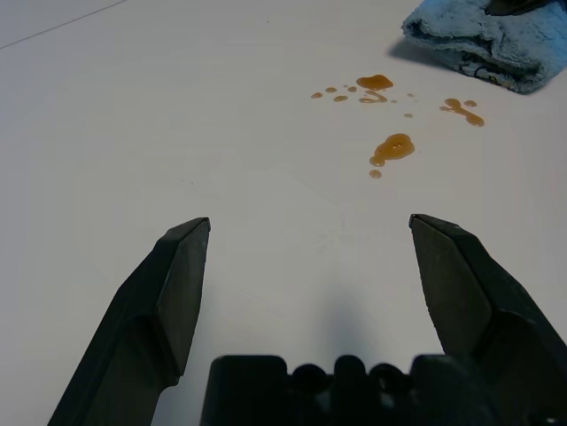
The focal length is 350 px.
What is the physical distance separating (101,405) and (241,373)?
0.027 metres

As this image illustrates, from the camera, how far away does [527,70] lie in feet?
1.109

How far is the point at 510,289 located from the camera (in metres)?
0.079

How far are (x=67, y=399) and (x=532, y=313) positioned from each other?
3.62 inches

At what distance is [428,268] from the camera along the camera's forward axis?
0.359 ft

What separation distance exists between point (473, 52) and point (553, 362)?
1.226 ft

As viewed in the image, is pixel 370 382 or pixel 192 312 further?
pixel 192 312

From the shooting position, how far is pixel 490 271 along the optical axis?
8.5 centimetres

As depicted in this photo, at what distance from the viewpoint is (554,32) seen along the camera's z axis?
0.331 meters

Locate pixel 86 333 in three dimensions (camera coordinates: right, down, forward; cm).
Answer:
(-9.7, 5.8, 16.9)

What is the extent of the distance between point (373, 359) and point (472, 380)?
116 millimetres

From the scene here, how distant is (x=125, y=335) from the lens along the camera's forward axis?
73mm

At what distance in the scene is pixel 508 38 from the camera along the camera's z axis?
0.335 m

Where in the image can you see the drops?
[392, 148]

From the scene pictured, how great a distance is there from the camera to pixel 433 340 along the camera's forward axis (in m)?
0.171

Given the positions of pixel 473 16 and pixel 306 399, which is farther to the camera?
pixel 473 16

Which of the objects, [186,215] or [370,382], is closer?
[370,382]

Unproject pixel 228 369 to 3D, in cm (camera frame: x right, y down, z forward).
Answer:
(-1.0, 2.7, 6.1)
